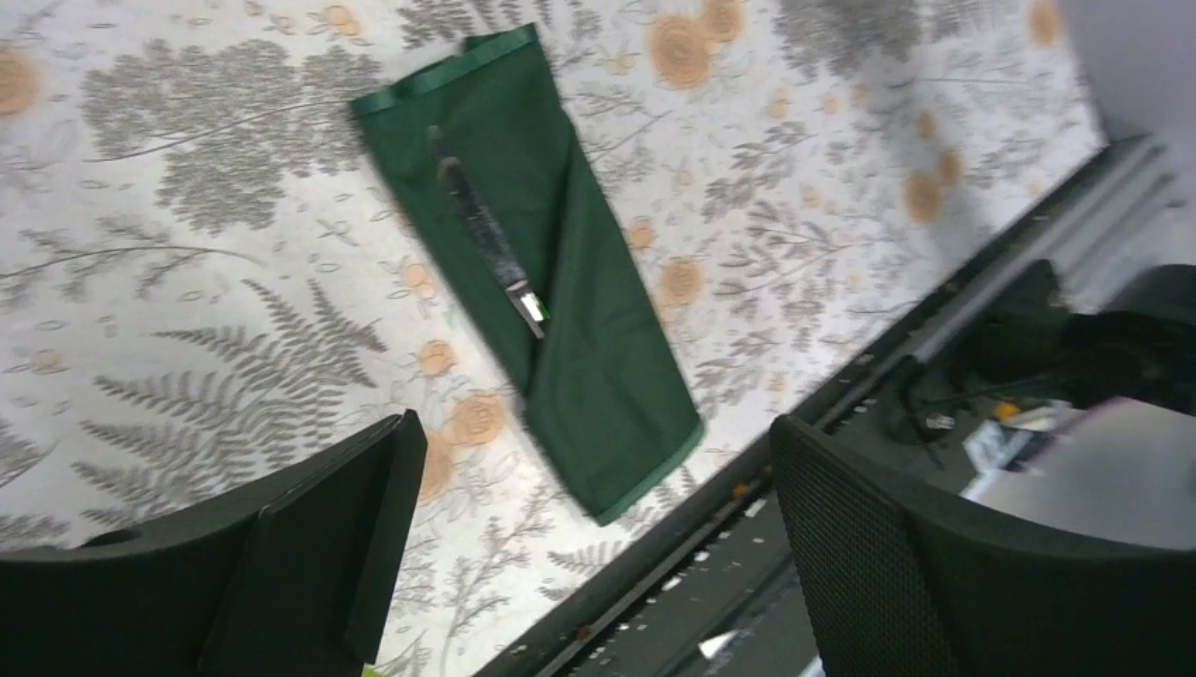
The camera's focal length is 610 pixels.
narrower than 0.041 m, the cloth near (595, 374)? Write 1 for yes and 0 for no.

0

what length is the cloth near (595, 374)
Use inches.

9.8

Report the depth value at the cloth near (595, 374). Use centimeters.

32.9

